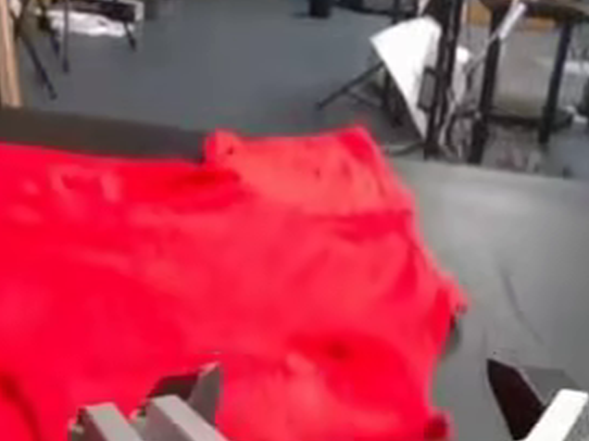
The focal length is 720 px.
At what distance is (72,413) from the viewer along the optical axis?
0.989 feet

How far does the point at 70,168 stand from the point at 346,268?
0.741 ft

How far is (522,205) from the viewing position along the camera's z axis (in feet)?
1.746

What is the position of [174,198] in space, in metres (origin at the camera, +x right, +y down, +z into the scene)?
(-0.083, -0.015, 0.504)

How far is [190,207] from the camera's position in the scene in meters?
0.495

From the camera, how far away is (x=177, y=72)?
12.953ft

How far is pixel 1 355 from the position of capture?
0.335 metres

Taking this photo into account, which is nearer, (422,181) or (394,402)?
(394,402)

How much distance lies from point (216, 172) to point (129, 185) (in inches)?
2.53

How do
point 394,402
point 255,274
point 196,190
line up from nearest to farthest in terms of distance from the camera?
point 394,402
point 255,274
point 196,190

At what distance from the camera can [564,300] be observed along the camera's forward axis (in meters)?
0.417

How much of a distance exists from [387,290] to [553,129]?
332.5 cm

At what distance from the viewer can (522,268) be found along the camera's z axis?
1.474 feet

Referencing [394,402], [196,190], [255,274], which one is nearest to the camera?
[394,402]

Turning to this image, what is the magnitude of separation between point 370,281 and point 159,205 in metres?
0.162

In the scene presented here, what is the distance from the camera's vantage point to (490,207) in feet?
1.734

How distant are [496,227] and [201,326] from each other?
23.6cm

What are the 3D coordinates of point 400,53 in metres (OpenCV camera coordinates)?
(0.495, -0.775, 3.287)

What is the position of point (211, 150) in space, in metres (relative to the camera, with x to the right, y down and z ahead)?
(-0.066, -0.056, 0.578)

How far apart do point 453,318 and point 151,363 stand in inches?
6.39

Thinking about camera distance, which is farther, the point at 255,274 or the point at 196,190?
the point at 196,190

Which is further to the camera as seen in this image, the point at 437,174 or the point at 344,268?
the point at 437,174

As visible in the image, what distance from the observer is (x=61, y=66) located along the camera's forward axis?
388.5 centimetres
